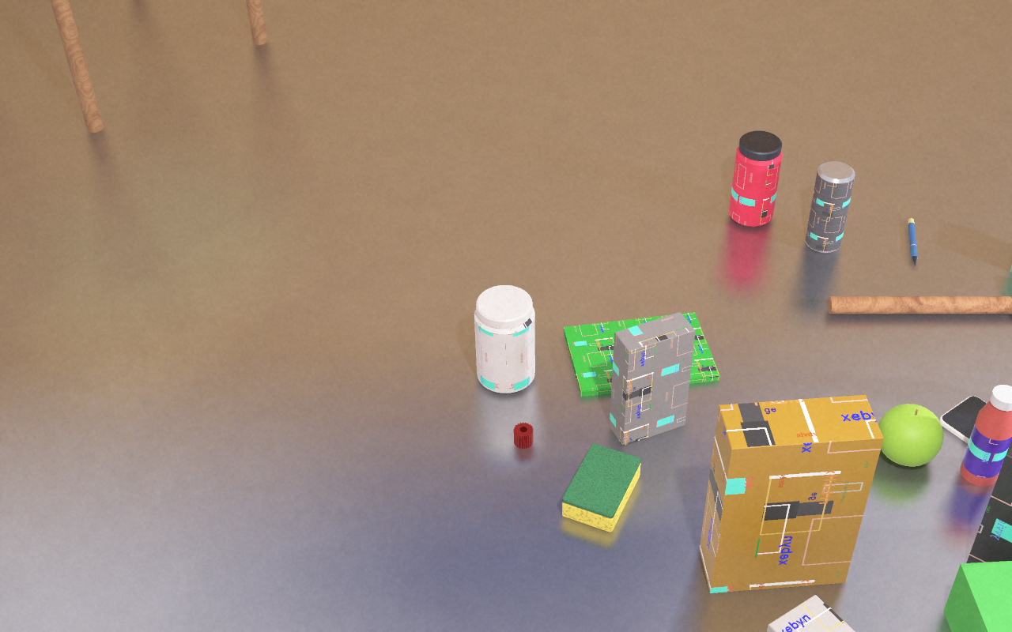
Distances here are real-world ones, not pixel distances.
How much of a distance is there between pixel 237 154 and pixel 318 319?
0.46 meters

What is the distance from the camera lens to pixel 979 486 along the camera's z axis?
1.51m

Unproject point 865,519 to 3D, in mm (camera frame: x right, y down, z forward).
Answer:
(426, 242, 1478)

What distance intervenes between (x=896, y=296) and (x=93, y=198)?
1.24 m

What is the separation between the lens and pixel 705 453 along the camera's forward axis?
5.124 ft

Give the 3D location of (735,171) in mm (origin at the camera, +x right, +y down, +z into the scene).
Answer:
(343, -216, 1863)

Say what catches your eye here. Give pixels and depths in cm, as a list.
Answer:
- gear (523,435): 155.8 cm
- can (829,206): 179.4 cm

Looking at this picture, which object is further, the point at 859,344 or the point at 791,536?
the point at 859,344

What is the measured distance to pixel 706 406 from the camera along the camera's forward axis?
1.62 metres

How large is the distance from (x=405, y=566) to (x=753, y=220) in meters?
0.80

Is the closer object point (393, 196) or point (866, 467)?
point (866, 467)

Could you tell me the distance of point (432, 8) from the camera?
244.9cm

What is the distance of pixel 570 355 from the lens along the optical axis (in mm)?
1697

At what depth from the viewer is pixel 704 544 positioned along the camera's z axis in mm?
1414

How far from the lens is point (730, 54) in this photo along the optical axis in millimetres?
2295

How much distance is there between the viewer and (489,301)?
62.47 inches

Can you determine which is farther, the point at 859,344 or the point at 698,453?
the point at 859,344

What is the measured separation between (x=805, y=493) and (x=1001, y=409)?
0.30m
